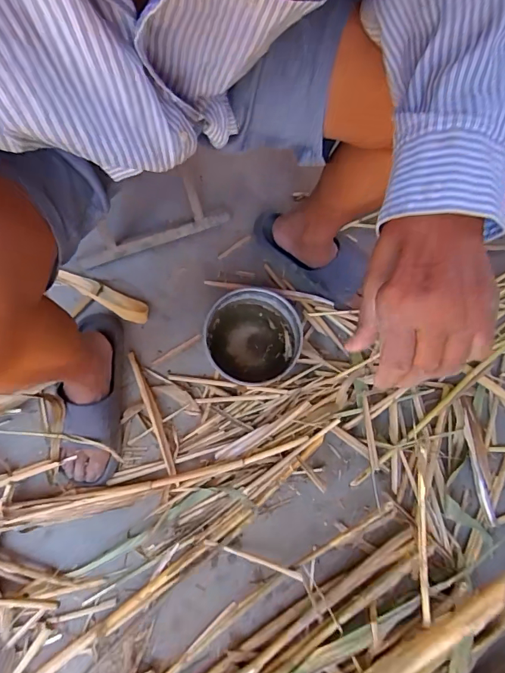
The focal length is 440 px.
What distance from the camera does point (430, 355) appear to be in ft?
0.959

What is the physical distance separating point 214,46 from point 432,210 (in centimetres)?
19.6

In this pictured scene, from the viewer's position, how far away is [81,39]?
227 millimetres

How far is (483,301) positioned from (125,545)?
0.621 metres

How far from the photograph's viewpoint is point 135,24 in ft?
0.835

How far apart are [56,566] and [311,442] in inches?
17.20

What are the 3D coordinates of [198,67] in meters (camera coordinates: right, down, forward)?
(-0.041, -0.207, 0.335)

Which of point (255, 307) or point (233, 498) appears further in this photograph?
point (255, 307)

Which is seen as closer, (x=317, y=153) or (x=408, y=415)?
(x=317, y=153)

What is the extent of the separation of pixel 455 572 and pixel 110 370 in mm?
626

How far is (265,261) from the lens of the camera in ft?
2.707

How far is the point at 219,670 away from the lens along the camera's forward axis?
2.052 feet

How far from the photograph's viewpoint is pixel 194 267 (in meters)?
0.810

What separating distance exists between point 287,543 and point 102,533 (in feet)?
0.969

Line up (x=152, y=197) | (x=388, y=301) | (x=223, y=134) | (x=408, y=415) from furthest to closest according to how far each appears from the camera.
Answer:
(x=152, y=197) → (x=408, y=415) → (x=223, y=134) → (x=388, y=301)

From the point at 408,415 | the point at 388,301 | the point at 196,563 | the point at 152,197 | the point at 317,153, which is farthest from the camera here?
the point at 152,197

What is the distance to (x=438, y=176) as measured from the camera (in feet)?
0.939

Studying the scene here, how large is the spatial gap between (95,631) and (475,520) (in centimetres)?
60.7

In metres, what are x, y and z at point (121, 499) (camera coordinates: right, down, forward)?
(-0.203, 0.252, 0.674)

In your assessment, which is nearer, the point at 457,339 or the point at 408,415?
the point at 457,339

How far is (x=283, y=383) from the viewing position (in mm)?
751

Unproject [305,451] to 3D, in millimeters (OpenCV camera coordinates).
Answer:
(87, 187, 711)

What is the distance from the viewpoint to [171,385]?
0.747m
